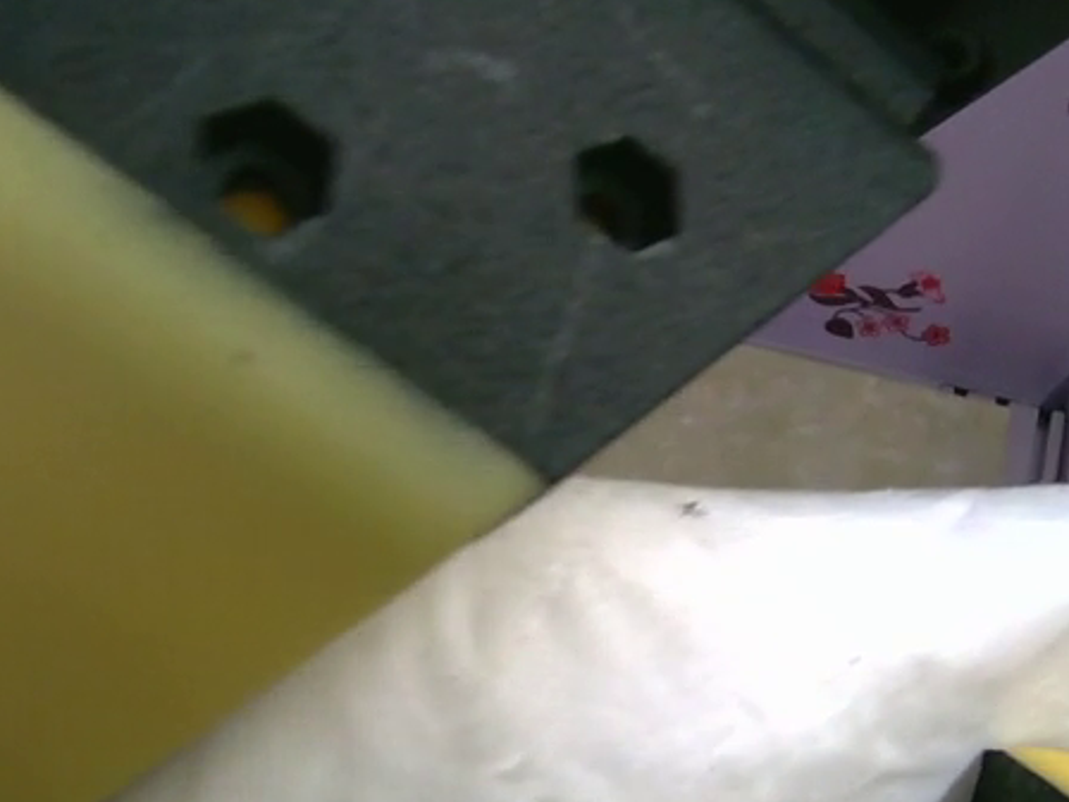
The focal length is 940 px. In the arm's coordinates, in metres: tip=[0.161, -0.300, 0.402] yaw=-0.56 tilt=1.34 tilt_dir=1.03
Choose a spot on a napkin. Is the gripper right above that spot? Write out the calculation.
Napkin: pixel (700, 729)
Where the gripper would land: (521, 734)
Error right in the picture: about 0.015 m
Error up in the picture: about -0.012 m
Picture right, in the arm's axes = (cos(yaw), sin(yaw)) = (cos(-0.56), sin(-0.56)) = (0.847, -0.531)
Picture up, in the arm's axes = (-sin(yaw), cos(yaw)) = (0.531, 0.847)
Move = error right * picture right + error up * picture up = 0.015 * (0.847, -0.531) + (-0.012) * (0.531, 0.847) = (0.006, -0.018) m
Goal = tip + move = (0.161, -0.300) + (0.006, -0.018) = (0.167, -0.318) m
Length of the move = sqrt(0.006^2 + (-0.018)^2) = 0.019 m
Lined up (within 0.02 m)? 0.019 < 0.02, so yes
